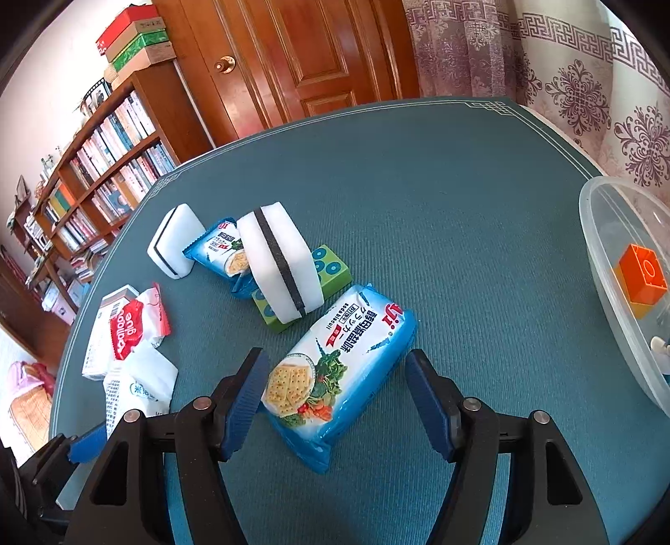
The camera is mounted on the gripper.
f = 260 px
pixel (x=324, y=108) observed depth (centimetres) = 77
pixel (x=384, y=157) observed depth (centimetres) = 25
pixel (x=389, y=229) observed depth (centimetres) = 19
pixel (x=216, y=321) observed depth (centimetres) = 18
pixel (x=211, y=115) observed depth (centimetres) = 78
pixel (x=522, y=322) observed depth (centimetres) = 12
